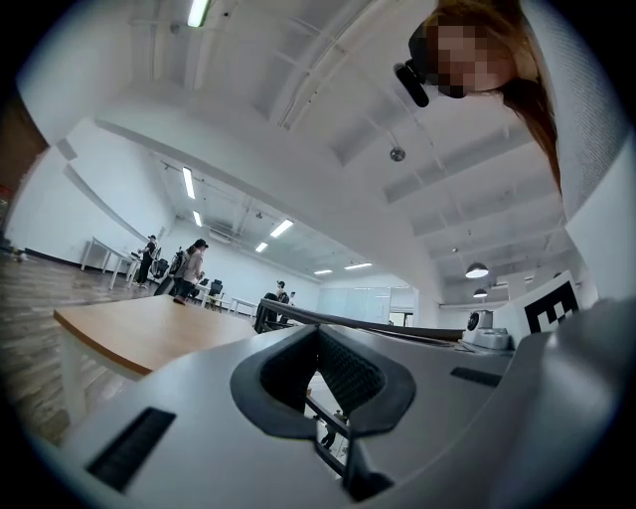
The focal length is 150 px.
The depth of the surface at [187, 226] is 5.25 m.
The z-distance from the camera to the surface at [276, 124] is 2.06 m.
Of the surface at [350, 285] and the surface at [379, 230], the more distant from the viewpoint is the surface at [350, 285].
Comparing how far the surface at [288, 194] and the surface at [412, 252] are from the camera, the farther is the surface at [412, 252].
